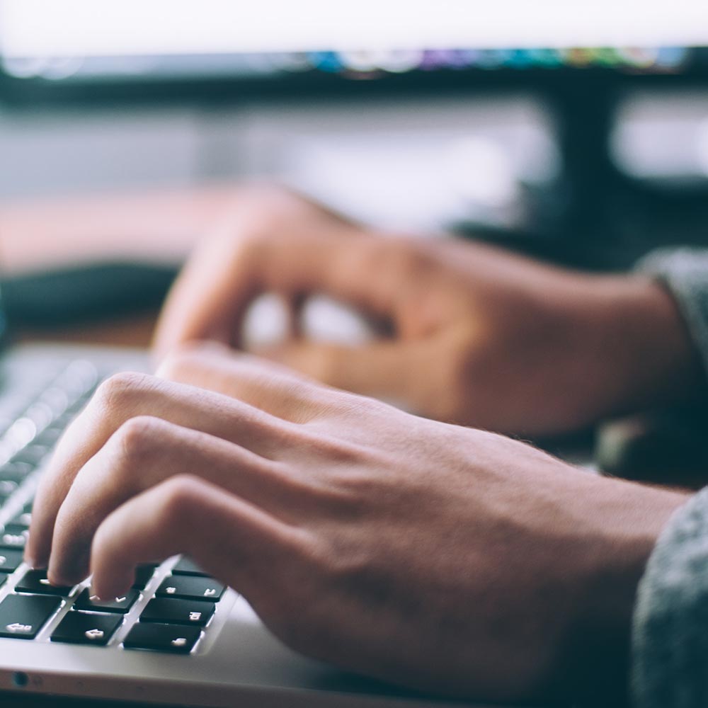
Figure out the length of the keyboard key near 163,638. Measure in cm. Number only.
1.5

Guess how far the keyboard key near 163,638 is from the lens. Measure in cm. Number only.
26.2

